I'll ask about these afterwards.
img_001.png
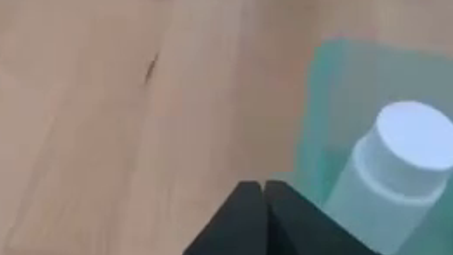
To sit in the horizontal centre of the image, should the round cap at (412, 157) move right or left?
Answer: left
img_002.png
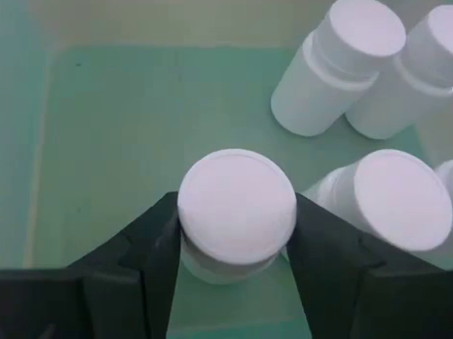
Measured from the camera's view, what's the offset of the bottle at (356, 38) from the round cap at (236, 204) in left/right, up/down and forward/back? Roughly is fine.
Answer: 0.06 m right, 0.07 m up, 0.04 m forward
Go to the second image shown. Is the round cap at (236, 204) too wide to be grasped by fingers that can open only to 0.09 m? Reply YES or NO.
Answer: NO
